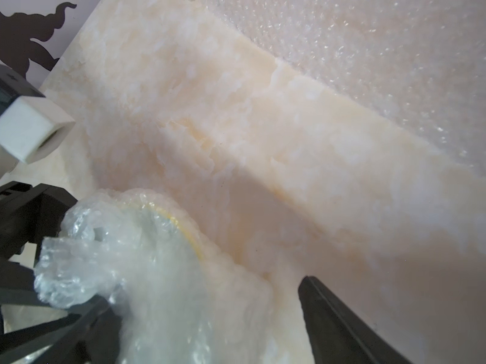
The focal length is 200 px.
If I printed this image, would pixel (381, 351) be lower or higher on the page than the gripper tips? Lower.
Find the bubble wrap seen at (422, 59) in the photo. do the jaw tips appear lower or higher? Lower.
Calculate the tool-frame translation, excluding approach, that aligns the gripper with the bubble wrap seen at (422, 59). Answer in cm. 13 centimeters right, then 9 centimeters up.
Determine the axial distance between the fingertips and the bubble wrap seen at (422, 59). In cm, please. ~8 centimeters.
